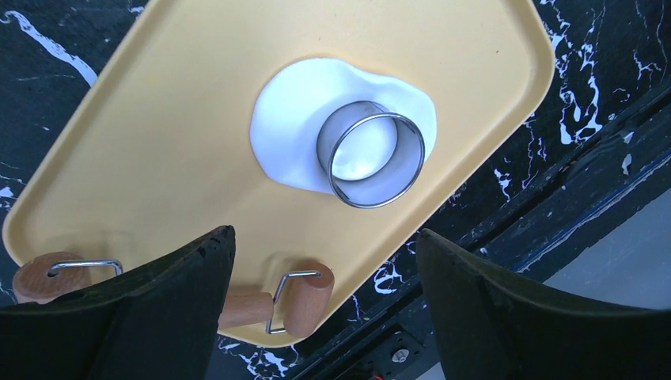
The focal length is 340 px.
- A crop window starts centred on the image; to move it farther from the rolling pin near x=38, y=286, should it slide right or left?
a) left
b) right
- b
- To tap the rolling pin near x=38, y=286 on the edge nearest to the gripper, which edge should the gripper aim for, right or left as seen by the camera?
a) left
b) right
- b
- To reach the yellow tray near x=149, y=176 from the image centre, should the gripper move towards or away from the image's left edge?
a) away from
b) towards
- b
